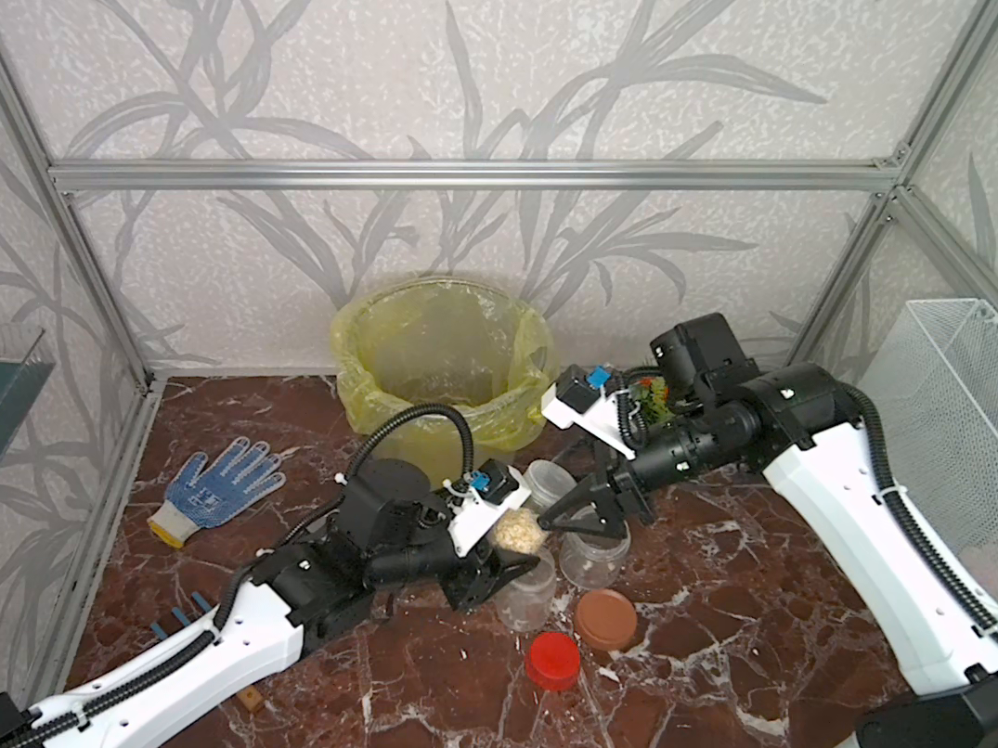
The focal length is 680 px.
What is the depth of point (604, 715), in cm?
85.6
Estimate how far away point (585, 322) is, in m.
1.195
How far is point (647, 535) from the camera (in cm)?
102.6
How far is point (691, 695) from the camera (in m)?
0.873
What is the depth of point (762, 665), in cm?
89.6
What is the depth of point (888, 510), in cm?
46.3
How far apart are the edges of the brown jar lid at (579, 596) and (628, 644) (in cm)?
8.7
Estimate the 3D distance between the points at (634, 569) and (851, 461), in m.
0.531
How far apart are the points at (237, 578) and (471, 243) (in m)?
0.710
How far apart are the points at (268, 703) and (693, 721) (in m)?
0.533
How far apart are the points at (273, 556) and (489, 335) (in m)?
0.511
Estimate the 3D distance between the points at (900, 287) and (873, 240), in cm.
8.3
